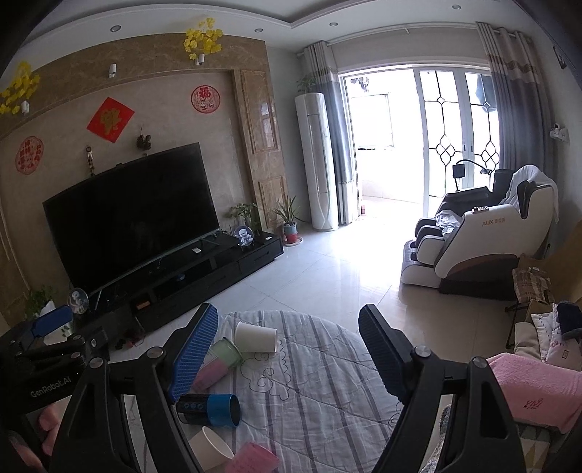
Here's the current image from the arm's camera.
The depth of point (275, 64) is 2.04 m.
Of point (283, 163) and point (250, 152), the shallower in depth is point (250, 152).
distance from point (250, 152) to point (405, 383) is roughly 2.34 m
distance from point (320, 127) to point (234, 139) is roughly 0.98 m
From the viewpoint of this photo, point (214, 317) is 0.11 m away.
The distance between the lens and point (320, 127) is 2.27 m.
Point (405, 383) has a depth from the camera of 0.06 m.
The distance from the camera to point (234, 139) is 2.05 m.
